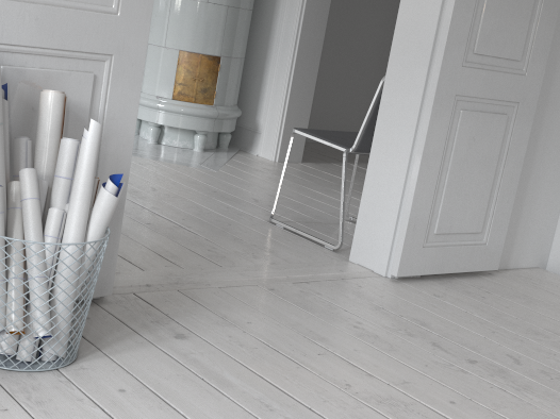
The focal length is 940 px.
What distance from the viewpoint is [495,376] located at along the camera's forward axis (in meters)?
2.92

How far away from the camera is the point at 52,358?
2.41 meters

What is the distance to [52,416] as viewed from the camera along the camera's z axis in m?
2.13

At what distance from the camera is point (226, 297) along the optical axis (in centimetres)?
323

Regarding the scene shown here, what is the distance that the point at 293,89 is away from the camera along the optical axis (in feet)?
20.4

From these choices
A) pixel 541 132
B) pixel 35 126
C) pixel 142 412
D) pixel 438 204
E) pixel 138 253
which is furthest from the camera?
pixel 541 132

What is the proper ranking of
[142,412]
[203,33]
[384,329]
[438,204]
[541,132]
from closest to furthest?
[142,412] < [384,329] < [438,204] < [541,132] < [203,33]

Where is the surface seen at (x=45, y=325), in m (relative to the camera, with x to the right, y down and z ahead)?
(-0.58, 0.29, 2.33)

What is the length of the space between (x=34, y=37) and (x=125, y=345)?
2.88 feet

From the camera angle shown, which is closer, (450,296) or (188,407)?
(188,407)

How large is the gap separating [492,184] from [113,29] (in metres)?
1.97

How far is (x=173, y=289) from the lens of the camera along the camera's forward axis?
126 inches

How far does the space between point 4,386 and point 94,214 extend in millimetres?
492

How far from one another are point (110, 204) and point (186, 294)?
31.9 inches

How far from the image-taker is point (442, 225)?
3.89 meters

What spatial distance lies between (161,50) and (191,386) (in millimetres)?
3860

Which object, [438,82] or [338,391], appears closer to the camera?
[338,391]

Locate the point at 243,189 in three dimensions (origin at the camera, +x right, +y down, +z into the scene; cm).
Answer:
(-20, -11, 515)

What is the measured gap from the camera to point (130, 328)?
2781 millimetres

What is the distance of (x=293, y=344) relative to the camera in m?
2.89

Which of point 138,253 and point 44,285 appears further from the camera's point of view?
point 138,253

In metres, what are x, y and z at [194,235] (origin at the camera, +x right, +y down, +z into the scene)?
(-0.36, 0.11, 3.99)

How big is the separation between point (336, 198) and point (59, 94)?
3.04 m
